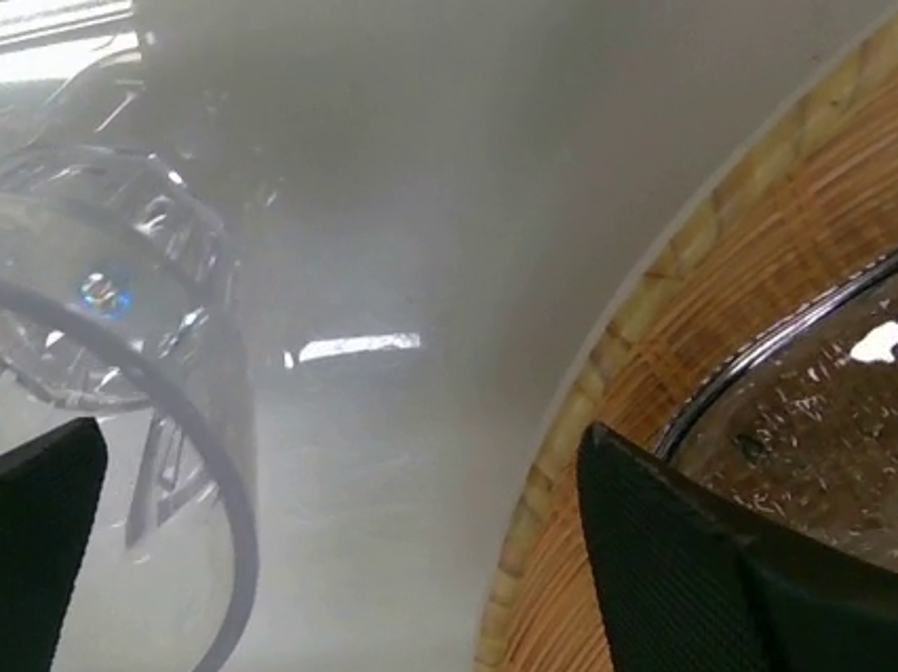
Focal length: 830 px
forward gripper travel left to the woven plate at (759, 260) ... 3.6 cm.
side shift to align with the woven plate at (759, 260) ... Right: 8.4 cm.
